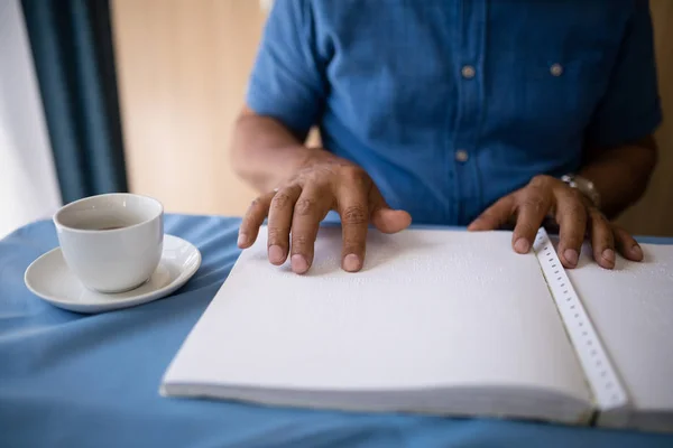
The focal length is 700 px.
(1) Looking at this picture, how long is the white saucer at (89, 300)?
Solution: 5.8 inches.
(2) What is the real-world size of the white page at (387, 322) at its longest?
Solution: 11.1 inches.
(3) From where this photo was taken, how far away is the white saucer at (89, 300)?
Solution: 23.3 inches.
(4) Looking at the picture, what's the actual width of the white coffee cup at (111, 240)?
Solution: 3.4 inches.
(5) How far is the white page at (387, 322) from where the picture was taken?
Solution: 21.0 inches.
